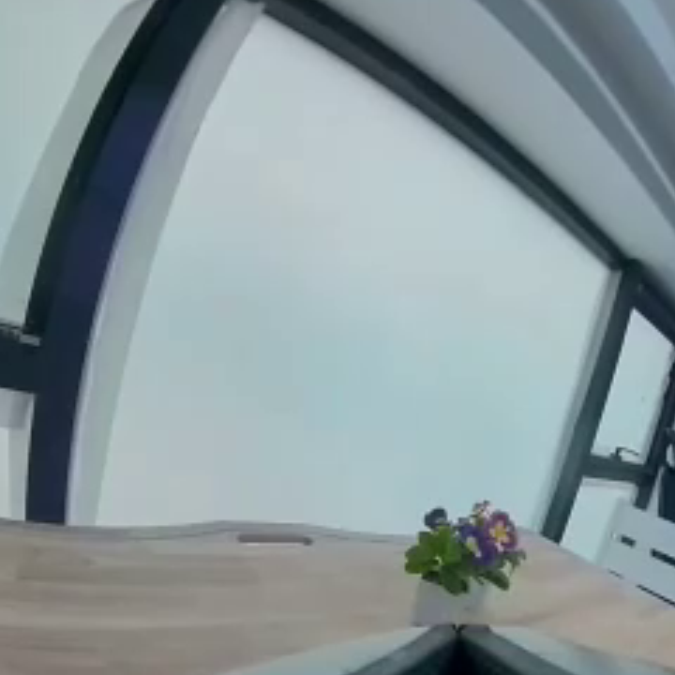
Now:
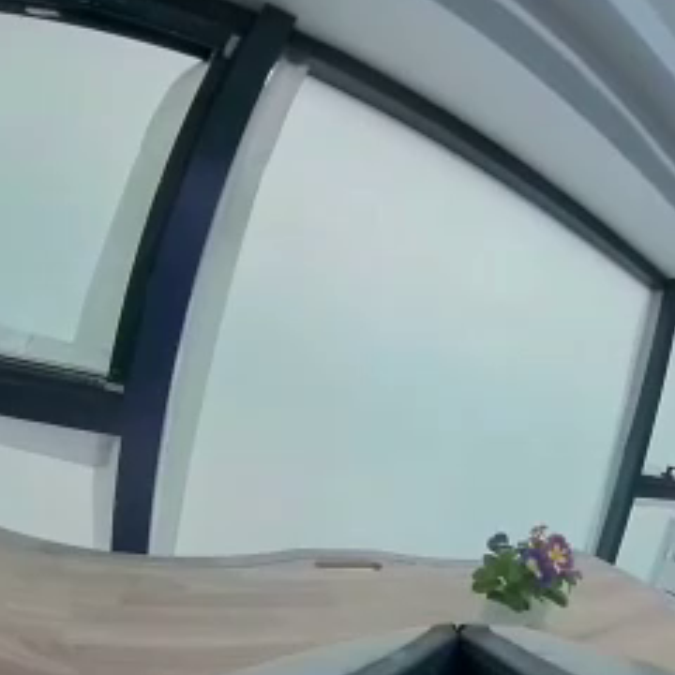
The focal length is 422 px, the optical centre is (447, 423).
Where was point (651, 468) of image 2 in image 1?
[599, 448]
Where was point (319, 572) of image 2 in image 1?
[242, 547]
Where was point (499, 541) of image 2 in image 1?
[436, 517]
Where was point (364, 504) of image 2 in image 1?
[301, 475]
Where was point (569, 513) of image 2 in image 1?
[512, 490]
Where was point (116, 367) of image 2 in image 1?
[33, 317]
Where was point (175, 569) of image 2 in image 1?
[82, 541]
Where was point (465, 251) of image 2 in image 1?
[419, 212]
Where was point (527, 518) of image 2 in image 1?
[467, 494]
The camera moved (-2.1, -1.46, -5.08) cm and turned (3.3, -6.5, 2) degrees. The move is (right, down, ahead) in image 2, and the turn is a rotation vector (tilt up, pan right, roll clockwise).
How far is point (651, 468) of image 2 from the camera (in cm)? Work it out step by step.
In image 1: (599, 448)
Lens distortion: too large to triangulate
Estimated depth ≈ 185.8 cm
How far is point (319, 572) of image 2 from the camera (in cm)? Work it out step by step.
In image 1: (242, 547)
Lens distortion: too large to triangulate
Estimated depth ≈ 63.4 cm
